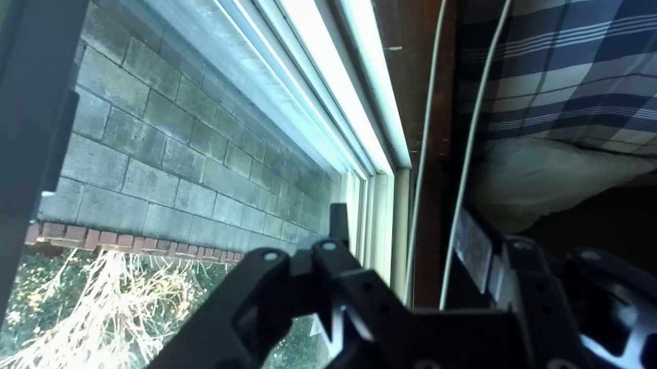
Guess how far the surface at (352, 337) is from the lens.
0.096 metres
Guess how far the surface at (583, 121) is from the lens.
0.942 metres
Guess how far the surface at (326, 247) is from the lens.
0.124 metres
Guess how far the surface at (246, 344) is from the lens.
0.092 metres
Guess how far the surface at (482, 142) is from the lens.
1.088 metres
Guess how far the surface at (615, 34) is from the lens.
0.626 metres
